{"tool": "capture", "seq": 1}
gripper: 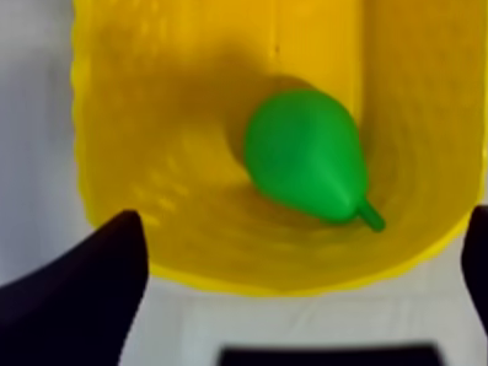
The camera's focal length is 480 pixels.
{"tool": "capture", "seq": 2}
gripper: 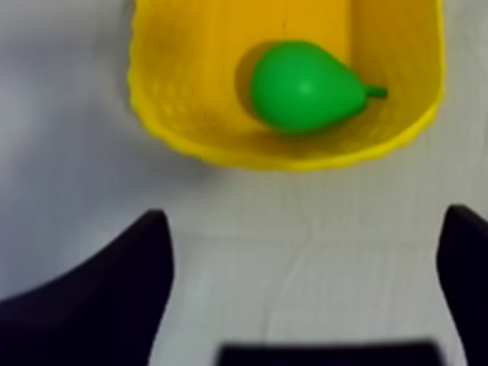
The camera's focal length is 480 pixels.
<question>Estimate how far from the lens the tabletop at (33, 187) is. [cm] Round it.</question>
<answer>The distance between the lens and the tabletop at (33, 187) is 37 cm.</answer>
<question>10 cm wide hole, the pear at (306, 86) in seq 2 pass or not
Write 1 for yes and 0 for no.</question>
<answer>1</answer>
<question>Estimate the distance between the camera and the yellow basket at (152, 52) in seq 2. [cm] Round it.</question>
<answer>The yellow basket at (152, 52) in seq 2 lies at roughly 28 cm from the camera.</answer>
